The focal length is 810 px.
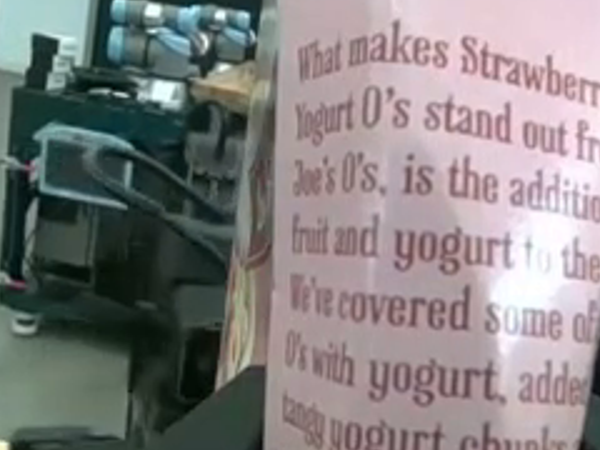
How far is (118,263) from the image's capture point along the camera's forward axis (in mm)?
2837

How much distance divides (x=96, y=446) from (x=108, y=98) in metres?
2.44

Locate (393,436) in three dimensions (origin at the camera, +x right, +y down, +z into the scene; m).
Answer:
(0.008, 0.019, 0.070)

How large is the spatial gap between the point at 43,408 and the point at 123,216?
0.71 metres

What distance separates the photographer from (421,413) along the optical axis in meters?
0.07

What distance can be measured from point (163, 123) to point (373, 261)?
259.9 centimetres

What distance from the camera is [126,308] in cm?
286.2

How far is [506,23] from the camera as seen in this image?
0.229 feet

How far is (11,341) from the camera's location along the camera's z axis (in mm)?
2734

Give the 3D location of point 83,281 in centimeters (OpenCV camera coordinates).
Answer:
(-78.1, 20.6, 288.3)

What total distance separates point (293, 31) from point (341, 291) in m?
0.03

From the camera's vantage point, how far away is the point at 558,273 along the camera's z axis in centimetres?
7.1

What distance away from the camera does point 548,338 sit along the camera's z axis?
0.07m

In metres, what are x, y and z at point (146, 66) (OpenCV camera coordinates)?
(-0.506, -0.521, 2.648)

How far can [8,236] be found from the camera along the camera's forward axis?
2803 millimetres

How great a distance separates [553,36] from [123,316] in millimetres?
2890

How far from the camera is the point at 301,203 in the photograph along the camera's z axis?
0.248ft

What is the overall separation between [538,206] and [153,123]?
8.556ft
